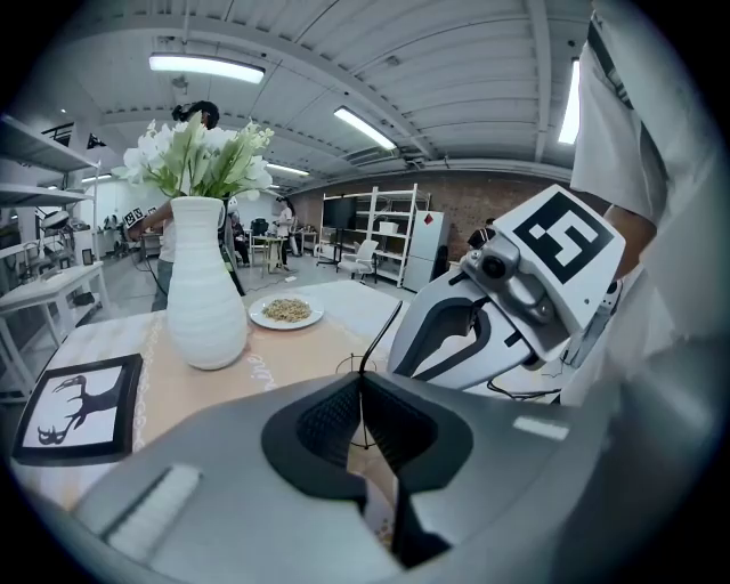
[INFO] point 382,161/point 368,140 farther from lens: point 382,161
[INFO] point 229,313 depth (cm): 18
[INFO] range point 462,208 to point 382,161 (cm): 200
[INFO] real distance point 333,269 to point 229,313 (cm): 387
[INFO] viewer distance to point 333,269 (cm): 400
